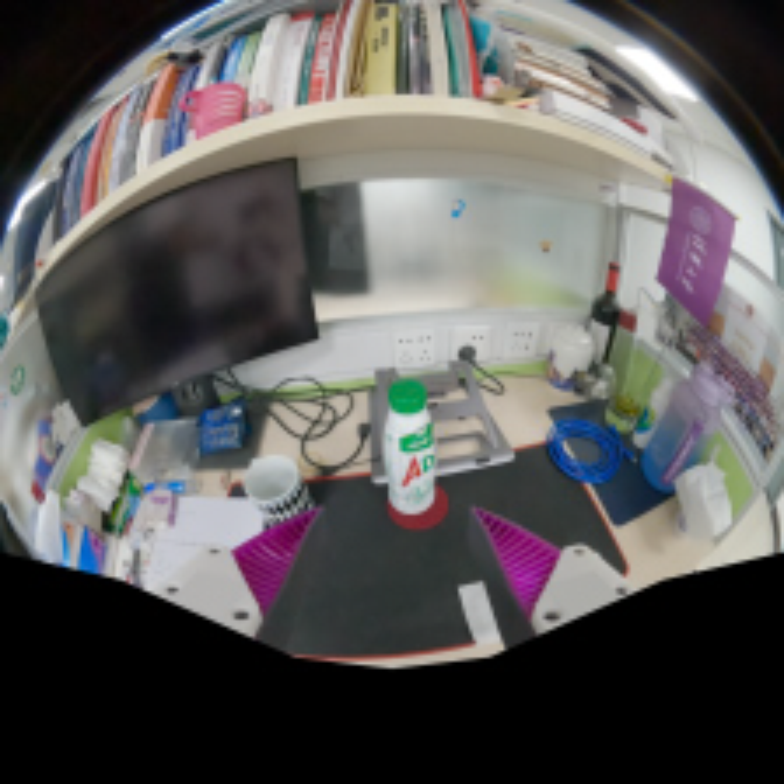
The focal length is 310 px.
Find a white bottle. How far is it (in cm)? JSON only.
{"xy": [411, 449], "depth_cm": 32.8}
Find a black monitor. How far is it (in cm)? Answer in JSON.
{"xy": [208, 274], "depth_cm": 36.9}
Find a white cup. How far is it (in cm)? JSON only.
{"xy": [274, 484], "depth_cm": 39.1}
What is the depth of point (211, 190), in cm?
29.9
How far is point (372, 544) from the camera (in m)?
0.365
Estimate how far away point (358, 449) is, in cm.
49.9
